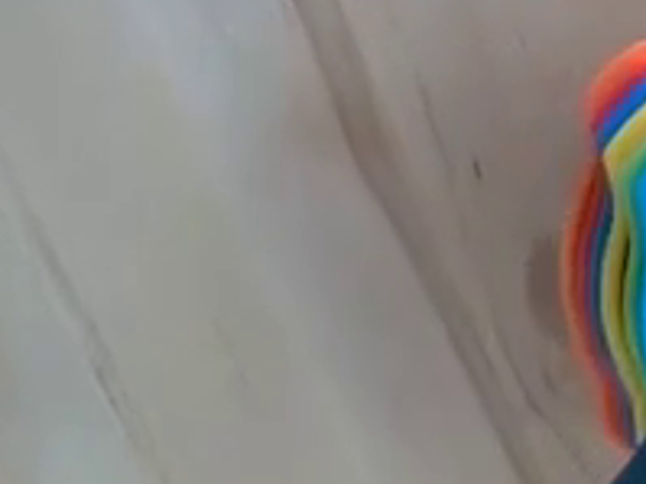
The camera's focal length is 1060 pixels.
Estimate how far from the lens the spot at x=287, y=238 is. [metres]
0.260m
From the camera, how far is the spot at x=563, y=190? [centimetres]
23.8cm
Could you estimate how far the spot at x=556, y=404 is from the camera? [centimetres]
25.0cm
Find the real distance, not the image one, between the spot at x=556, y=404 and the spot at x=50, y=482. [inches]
5.2in
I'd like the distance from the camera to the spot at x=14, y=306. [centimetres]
28.4cm
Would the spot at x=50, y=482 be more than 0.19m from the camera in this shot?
yes
